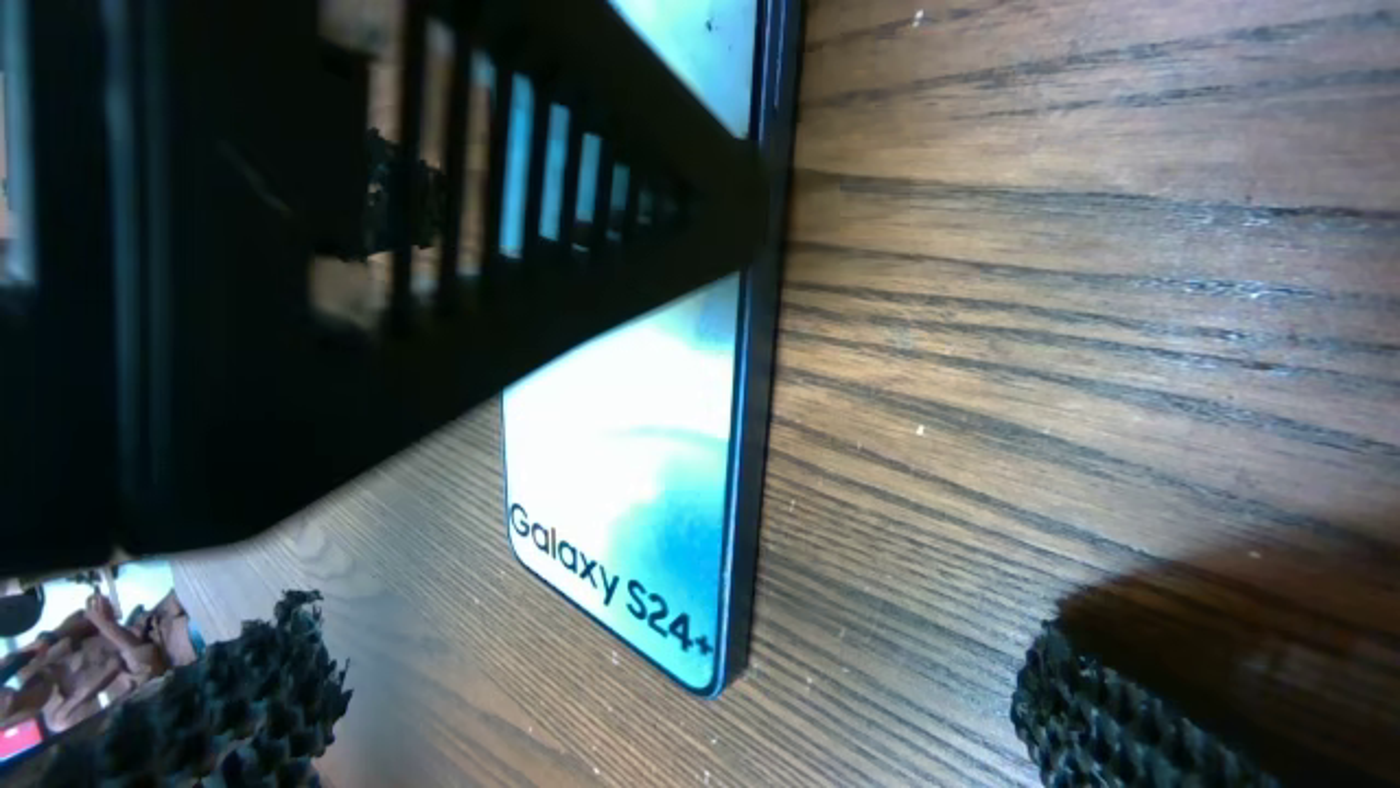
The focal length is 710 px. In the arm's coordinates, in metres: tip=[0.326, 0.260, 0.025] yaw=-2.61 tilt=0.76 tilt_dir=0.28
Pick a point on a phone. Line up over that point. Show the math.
Phone: pixel (635, 427)
Going straight down, the gripper lands at: (837, 556)
Error right in the picture ≈ -0.045 m
Error up in the picture ≈ 0.014 m
Picture right, in the arm's axes = (cos(yaw), sin(yaw)) = (cos(-2.61), sin(-2.61)) = (-0.862, -0.507)
Picture up, in the arm's axes = (-sin(yaw), cos(yaw)) = (0.507, -0.862)
Move = error right * picture right + error up * picture up = -0.045 * (-0.862, -0.507) + 0.014 * (0.507, -0.862) = (0.046, 0.011) m
Goal = tip + move = (0.326, 0.260) + (0.046, 0.011) = (0.372, 0.271) m
Distance to move = sqrt(0.046^2 + 0.011^2) = 0.047 m
Lined up before the move (within 0.02 m)? 0.047 >= 0.02, so no
